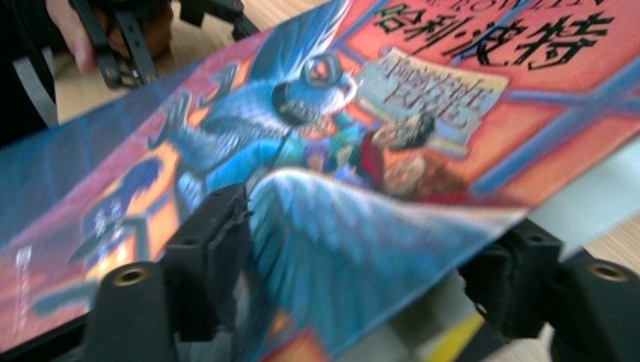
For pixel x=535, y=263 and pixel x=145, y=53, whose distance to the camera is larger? Pixel x=145, y=53.
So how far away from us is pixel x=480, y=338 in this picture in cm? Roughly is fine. About 15 centimeters.
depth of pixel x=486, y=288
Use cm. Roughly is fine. About 8 centimeters.
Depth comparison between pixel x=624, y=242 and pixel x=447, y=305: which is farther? Pixel x=624, y=242.
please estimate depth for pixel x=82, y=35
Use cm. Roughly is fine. About 22 centimeters.
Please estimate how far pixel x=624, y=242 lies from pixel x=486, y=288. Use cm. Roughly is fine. About 15 centimeters.
